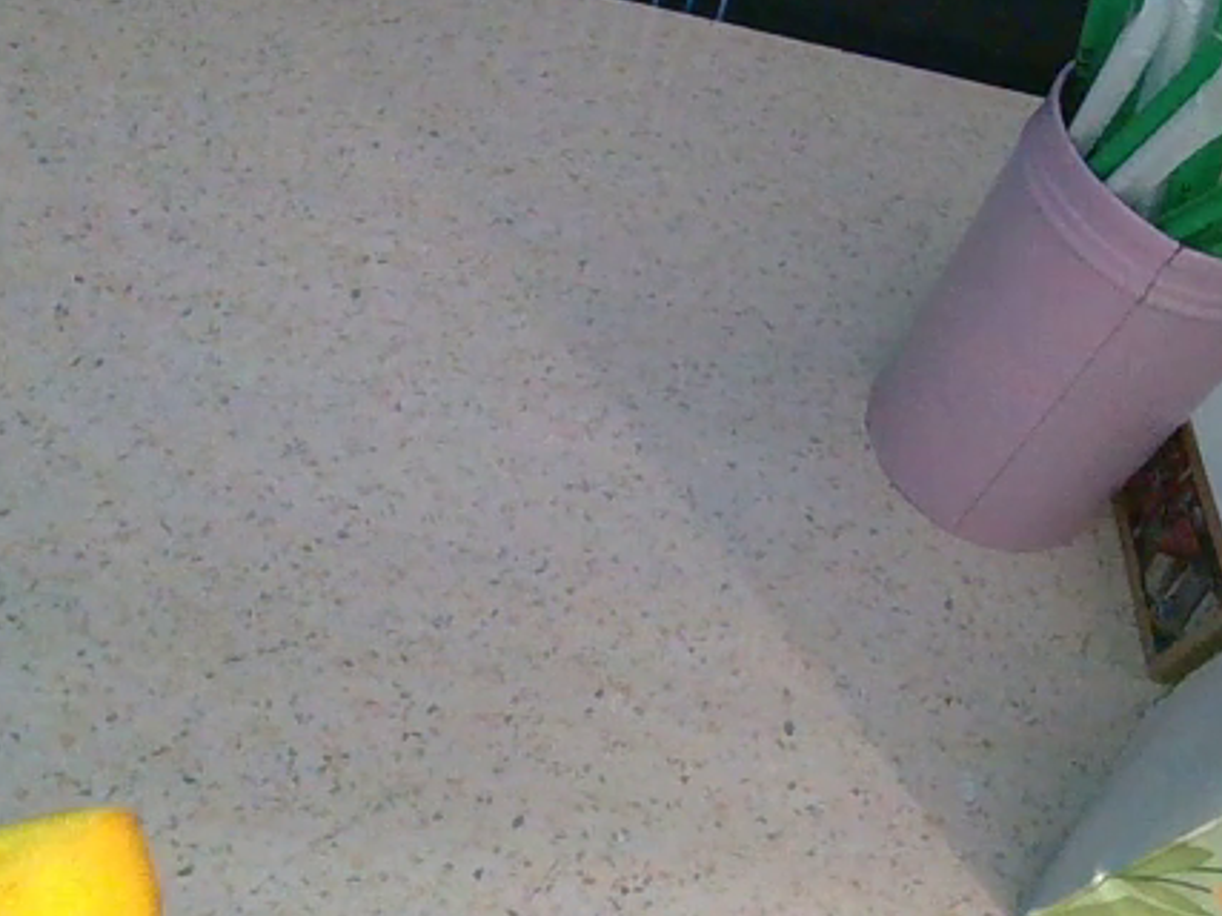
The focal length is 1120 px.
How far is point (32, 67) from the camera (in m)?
0.466
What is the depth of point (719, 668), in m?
0.378
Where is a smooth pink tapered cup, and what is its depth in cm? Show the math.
Pixel: (1071, 339)
Edge pixels: (947, 267), (1184, 422)
Size in pixels = √((1184 - 947)² + (422 - 267)²) = 283 px
Actual size ≈ 9.7 cm
Depth = focal length × actual size / size in pixels = 1120 × 9.7 / 283 = 38.4 cm
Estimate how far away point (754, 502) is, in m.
0.422
